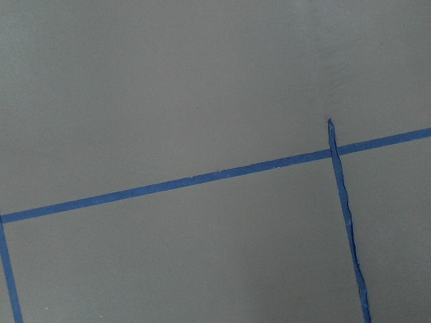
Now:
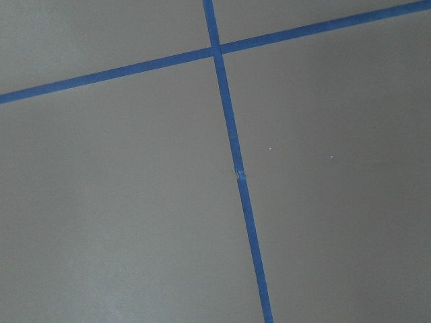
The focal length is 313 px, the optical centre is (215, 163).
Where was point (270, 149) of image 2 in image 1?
[51, 306]
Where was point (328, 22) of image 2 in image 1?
[98, 196]
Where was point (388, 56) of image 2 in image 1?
[151, 226]
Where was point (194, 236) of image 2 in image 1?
out of view
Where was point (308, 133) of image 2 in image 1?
[84, 292]
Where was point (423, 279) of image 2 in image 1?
out of view
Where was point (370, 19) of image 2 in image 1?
[133, 194]
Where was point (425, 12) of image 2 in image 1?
[180, 188]
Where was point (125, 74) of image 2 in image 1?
out of view
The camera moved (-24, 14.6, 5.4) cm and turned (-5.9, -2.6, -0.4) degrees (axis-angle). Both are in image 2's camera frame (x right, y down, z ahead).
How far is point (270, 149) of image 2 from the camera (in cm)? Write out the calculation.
In image 1: (51, 306)
Lens distortion: small
Without the rotation = (51, 306) rotated by (5.9, 2.6, 0.4) degrees = (74, 265)
Shift in x = 74 − 270 = -196 px
Pixels from centre = 74 − 215 = -141 px
Depth = (focal length × move right − pixels from centre × move ahead) / shift = (313 × (-24) − (-141) × 5.4) / (-196) = (-7512 − (-761.4)) / (-196) = -6750.6 / (-196) = 34.4 cm
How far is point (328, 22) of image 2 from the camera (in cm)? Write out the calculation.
In image 1: (98, 196)
Lens distortion: small
Without the rotation = (98, 196) rotated by (5.9, 2.6, 0.4) degrees = (114, 163)
Shift in x = 114 − 328 = -214 px
Pixels from centre = 114 − 215 = -101 px
Depth = (focal length × move right − pixels from centre × move ahead) / shift = (313 × (-24) − (-101) × 5.4) / (-214) = (-7512 − (-545.4)) / (-214) = -6966.6 / (-214) = 32.6 cm
